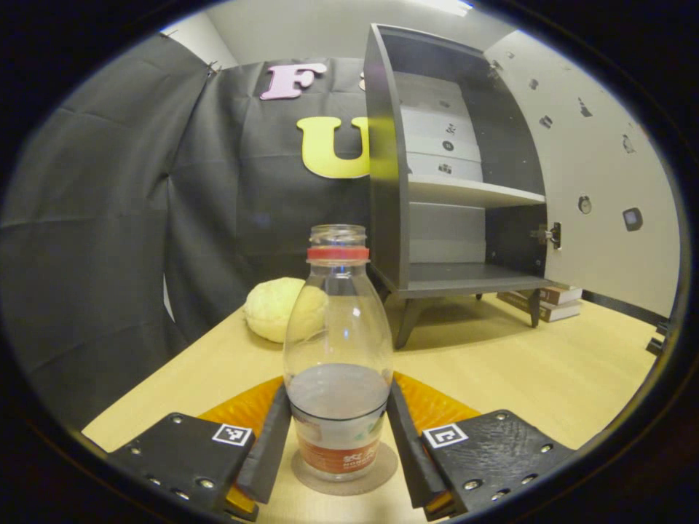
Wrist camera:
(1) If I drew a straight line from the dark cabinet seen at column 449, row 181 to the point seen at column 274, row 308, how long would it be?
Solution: It comes to 39.7 centimeters.
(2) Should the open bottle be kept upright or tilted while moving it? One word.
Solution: Upright
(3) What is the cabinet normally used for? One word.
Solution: Storage
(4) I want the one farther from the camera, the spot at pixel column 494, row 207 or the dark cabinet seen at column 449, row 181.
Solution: I think the spot at pixel column 494, row 207.
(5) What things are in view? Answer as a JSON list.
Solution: ["clear plastic bottle", "cabinet with open door", "pale yellow round object", "books", "yellow letter U", "pink letter F", "black curtain", "gripper"]
